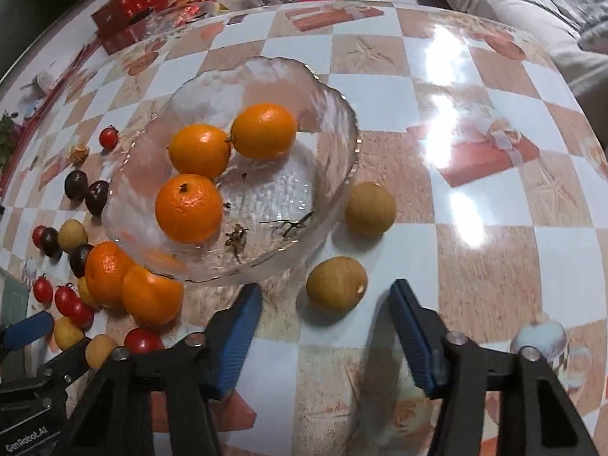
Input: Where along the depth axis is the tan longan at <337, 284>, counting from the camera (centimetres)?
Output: The distance between the lens and the tan longan at <337, 284> is 10.7 cm.
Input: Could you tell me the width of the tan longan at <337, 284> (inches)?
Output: The estimated width of the tan longan at <337, 284> is 1.1 in.
